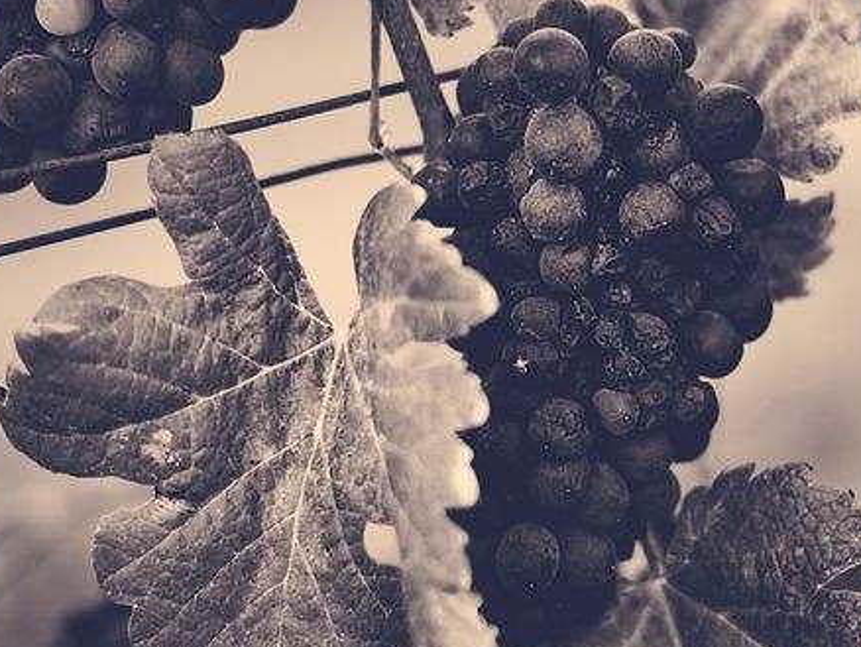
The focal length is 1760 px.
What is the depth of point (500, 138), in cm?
35.5
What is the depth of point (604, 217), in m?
0.353
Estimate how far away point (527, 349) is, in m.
0.347
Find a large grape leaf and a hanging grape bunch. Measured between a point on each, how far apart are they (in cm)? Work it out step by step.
Large grape leaf: pixel (268, 465), depth: about 35.3 cm
Hanging grape bunch: pixel (598, 292), depth: about 35.3 cm
Difference across the image: about 7.5 cm
Depth difference = 35.3 - 35.3 = 0.0 cm
Straight-line distance = sqrt(difference across the image^2 + depth difference^2) = sqrt(7.5^2 + 0.0^2) = 7.5 cm
